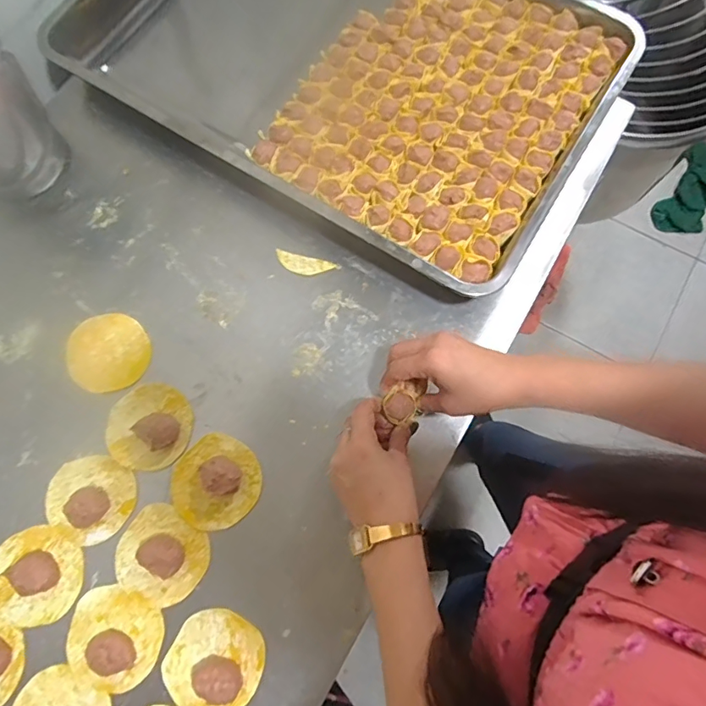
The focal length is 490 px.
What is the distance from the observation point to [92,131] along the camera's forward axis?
22.62 inches

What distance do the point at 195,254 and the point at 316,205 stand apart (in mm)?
142

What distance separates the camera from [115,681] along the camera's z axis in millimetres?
416

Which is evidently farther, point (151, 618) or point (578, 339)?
point (578, 339)

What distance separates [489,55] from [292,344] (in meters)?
0.399

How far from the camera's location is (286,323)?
0.501 meters

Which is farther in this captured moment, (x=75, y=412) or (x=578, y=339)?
(x=578, y=339)

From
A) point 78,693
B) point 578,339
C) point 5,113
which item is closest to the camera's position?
point 78,693

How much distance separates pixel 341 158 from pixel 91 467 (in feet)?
1.306

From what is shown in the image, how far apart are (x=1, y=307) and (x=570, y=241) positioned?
1.323 m

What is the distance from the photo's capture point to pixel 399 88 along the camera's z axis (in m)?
0.542

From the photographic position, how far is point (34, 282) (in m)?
0.510

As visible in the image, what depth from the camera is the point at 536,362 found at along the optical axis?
15.33 inches

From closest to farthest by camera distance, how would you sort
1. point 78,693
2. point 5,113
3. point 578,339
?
point 78,693, point 5,113, point 578,339

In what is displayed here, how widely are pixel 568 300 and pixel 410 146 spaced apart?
0.966 m

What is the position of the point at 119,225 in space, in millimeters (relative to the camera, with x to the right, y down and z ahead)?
(-255, -139, 532)

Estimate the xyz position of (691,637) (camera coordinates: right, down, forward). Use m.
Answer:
(0.129, 0.108, 0.185)

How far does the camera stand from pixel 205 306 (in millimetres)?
505

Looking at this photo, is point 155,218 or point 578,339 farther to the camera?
point 578,339

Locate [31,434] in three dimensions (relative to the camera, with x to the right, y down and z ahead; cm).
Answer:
(-31.1, 7.9, 47.1)

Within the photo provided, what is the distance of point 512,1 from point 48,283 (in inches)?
23.97

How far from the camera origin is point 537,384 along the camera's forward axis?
1.244ft

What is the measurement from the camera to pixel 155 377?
0.485 metres
